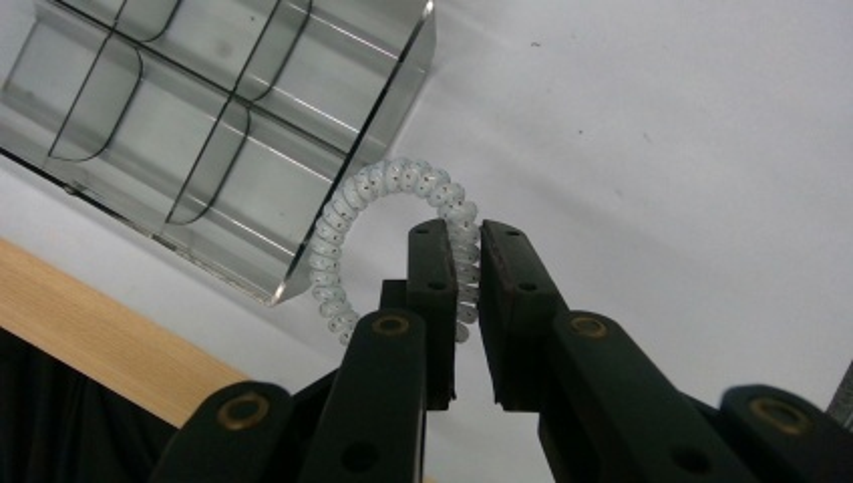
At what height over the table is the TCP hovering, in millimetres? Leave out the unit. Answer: 83
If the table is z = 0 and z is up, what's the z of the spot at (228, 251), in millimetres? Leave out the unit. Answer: 0
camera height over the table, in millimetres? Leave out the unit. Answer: 196
